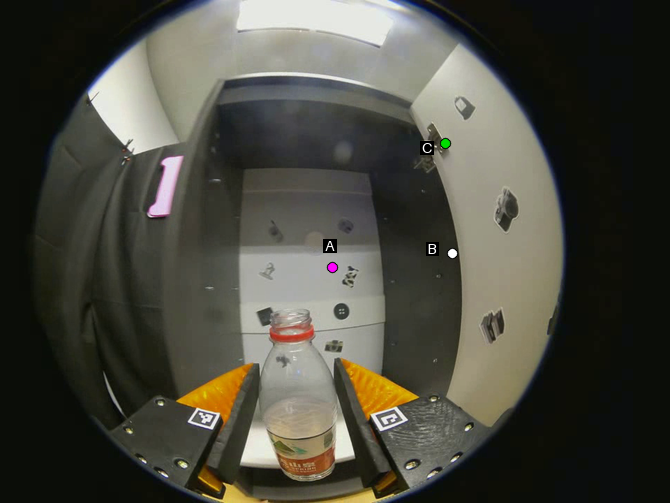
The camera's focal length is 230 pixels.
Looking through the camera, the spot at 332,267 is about 528 millimeters away.
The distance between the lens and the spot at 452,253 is 311 millimeters.
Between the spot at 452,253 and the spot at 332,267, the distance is 291 millimeters.
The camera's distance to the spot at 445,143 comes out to 283 millimeters.
